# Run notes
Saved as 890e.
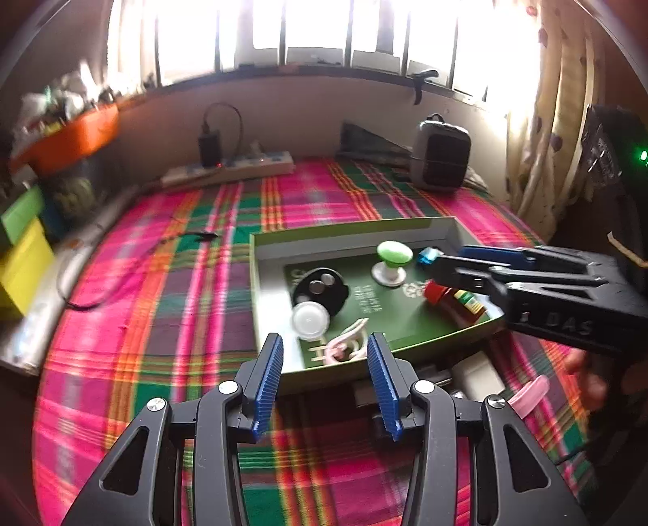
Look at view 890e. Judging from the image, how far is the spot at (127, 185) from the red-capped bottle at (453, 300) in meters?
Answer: 0.678 m
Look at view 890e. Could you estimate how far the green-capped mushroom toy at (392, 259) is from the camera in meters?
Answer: 0.217 m
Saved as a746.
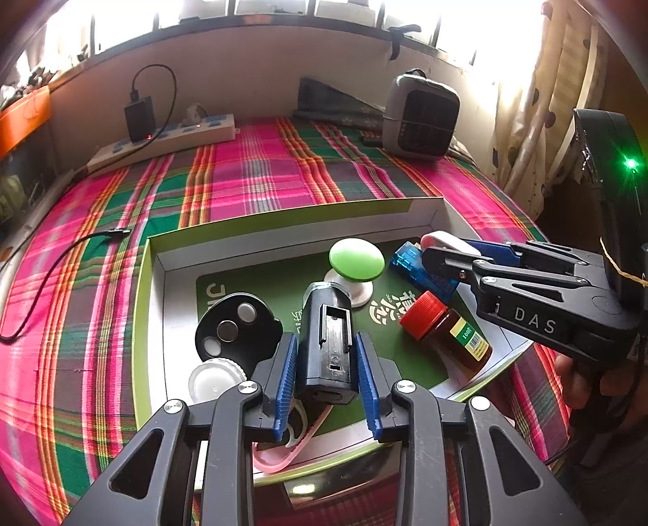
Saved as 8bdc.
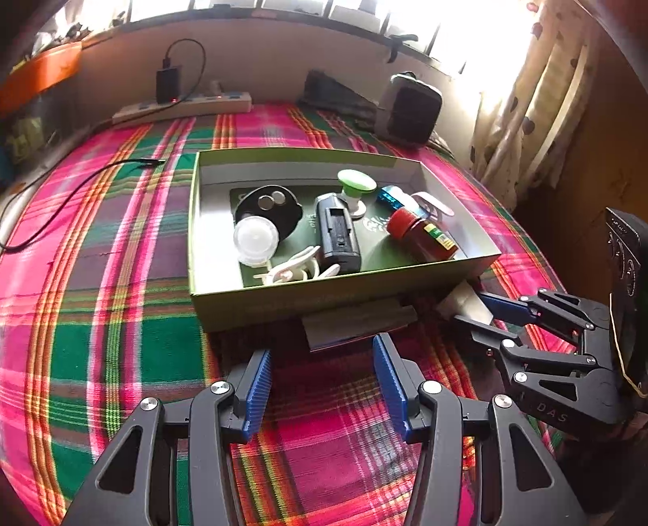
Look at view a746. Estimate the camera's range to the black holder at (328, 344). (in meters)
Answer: 0.110 m
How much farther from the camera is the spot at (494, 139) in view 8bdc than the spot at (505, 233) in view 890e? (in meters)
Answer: 0.117 m
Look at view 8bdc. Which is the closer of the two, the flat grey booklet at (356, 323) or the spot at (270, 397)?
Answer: the spot at (270, 397)
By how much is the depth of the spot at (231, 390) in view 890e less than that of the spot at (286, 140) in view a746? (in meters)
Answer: 0.253 m
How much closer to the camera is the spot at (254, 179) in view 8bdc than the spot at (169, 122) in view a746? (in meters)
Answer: 0.110 m
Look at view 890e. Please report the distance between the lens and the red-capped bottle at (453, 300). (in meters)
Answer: 0.188 m
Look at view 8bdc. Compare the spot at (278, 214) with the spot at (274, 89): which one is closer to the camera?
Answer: the spot at (278, 214)
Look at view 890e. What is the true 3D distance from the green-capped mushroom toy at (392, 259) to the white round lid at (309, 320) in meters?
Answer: 0.095 m
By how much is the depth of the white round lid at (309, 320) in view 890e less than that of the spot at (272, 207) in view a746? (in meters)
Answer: 0.041 m
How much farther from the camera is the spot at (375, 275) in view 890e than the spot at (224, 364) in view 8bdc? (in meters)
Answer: 0.126 m
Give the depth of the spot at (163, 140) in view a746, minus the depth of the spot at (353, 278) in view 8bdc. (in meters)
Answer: 0.146 m
